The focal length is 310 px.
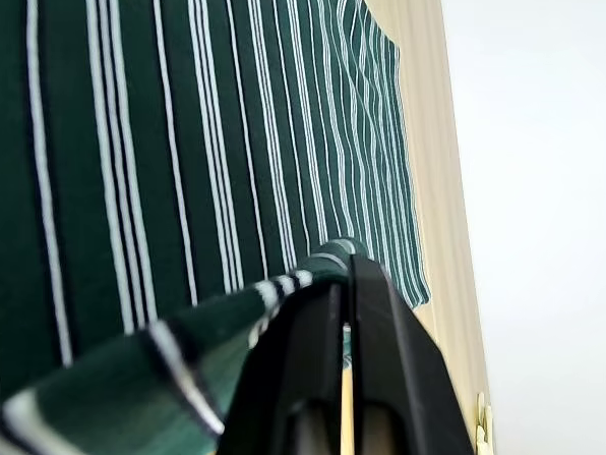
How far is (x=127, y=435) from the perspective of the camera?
92 millimetres

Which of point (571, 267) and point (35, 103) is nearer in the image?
point (35, 103)

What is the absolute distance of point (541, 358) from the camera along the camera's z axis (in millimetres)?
594

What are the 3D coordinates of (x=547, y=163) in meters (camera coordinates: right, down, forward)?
(0.466, -0.122, 0.576)

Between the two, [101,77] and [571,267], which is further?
[571,267]

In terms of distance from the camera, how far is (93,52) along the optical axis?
10.7 cm

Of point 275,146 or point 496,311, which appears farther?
point 496,311

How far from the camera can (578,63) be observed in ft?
1.745

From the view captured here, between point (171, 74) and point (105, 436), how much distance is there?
125 millimetres

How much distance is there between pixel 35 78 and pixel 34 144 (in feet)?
0.064

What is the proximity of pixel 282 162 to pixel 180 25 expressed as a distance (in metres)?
0.074

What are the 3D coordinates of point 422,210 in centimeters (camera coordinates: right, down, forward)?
(16.0, -2.3, 40.9)

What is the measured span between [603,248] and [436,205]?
34.6cm

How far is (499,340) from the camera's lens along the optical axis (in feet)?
2.073

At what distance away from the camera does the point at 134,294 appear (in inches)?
4.22

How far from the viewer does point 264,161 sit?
0.164m

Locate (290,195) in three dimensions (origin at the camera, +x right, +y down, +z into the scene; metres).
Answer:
(-0.007, -0.018, 0.178)

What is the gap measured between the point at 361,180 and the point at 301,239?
0.108m

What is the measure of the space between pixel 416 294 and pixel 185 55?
294 millimetres

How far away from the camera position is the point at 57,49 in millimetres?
100

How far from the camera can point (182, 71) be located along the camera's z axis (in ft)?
0.424

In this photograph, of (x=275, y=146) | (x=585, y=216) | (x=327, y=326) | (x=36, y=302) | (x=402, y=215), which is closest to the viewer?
(x=327, y=326)

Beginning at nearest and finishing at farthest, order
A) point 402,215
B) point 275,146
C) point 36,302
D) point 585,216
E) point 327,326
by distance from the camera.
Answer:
1. point 327,326
2. point 36,302
3. point 275,146
4. point 402,215
5. point 585,216
